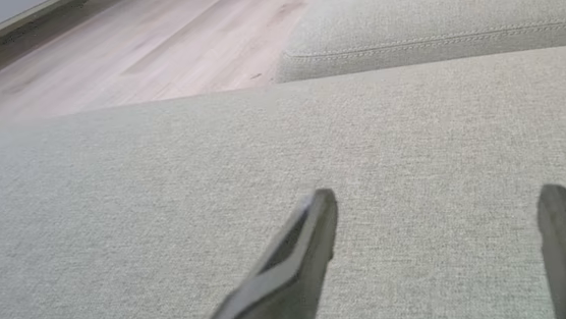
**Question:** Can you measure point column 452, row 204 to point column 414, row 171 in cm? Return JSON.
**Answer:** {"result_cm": 3.5}

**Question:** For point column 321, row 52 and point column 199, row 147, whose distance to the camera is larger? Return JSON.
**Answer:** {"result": "point column 321, row 52"}

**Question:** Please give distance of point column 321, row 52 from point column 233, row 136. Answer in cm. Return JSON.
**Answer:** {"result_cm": 27.8}

